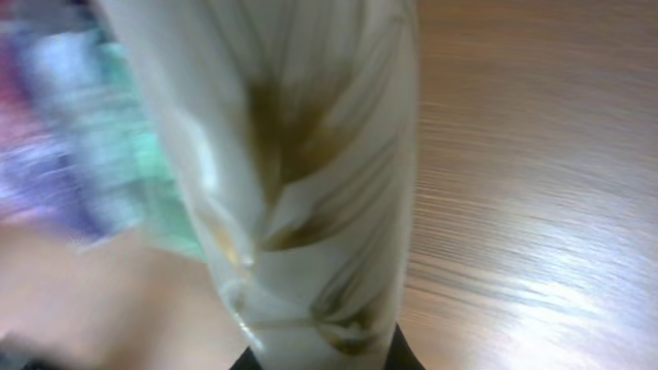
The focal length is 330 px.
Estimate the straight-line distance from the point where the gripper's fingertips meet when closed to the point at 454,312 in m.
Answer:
0.14

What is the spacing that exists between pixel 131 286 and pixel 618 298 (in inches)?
14.77

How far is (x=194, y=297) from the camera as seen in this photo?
0.966ft

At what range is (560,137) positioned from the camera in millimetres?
138

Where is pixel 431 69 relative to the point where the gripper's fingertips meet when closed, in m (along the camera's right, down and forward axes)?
(0.045, -0.084, 0.048)

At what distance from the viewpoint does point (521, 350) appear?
19.8cm

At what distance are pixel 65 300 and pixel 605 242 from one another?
1.702 ft

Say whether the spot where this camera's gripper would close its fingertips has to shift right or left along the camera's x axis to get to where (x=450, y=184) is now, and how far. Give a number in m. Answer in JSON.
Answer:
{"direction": "right", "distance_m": 0.062}

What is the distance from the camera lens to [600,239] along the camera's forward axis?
152 millimetres

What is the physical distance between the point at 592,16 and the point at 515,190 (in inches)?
2.87

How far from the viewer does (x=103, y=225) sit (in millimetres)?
199

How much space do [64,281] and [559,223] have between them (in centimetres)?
47.0

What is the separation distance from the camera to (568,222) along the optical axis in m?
0.15

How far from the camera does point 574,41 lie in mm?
121

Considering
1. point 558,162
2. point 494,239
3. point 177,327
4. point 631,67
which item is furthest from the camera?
point 177,327

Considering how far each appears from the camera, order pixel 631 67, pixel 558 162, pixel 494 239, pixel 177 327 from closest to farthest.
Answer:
pixel 631 67 < pixel 558 162 < pixel 494 239 < pixel 177 327

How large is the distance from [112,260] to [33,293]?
8.39 inches

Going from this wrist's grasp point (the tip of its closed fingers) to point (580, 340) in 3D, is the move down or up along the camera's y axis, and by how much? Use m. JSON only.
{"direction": "down", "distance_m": 0.051}

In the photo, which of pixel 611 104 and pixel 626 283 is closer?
pixel 611 104

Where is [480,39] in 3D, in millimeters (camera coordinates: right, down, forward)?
(61, -57, 131)

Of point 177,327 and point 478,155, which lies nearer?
point 478,155

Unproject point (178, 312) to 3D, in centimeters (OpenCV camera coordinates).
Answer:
(-14.1, 12.4, 31.8)

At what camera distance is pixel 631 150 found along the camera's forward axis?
0.430 ft

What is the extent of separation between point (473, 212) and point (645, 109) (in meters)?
0.07

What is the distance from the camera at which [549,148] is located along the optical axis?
5.56 inches

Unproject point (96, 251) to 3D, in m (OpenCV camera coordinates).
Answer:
(-0.221, 0.065, 0.318)
